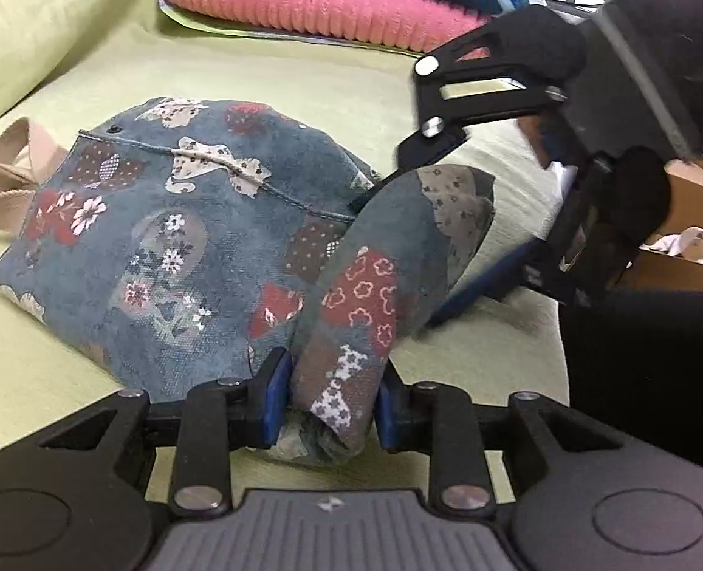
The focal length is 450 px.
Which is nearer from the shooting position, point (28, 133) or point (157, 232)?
point (157, 232)

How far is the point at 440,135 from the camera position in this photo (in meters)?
0.172

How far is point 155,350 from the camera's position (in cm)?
17.2

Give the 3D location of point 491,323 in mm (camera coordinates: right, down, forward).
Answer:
(73, 20, 229)

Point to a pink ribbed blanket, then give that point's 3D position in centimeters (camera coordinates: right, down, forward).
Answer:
(309, 6), at (-5.2, -35.8, 50.7)

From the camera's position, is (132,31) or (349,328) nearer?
(349,328)

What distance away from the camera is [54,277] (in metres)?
0.185

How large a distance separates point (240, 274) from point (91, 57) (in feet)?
1.654

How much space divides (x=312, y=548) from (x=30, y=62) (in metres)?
0.534

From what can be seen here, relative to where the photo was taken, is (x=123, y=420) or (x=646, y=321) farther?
(x=646, y=321)

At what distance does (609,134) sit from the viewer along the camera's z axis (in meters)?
0.161

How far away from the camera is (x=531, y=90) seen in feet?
0.536

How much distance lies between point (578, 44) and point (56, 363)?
0.281m

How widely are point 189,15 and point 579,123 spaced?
1.964 feet

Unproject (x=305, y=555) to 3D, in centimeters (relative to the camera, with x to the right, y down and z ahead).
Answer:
(-0.6, 3.5, 5.2)

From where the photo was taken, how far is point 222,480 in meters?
0.067

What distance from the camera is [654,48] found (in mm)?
136

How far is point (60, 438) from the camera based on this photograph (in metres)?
0.073
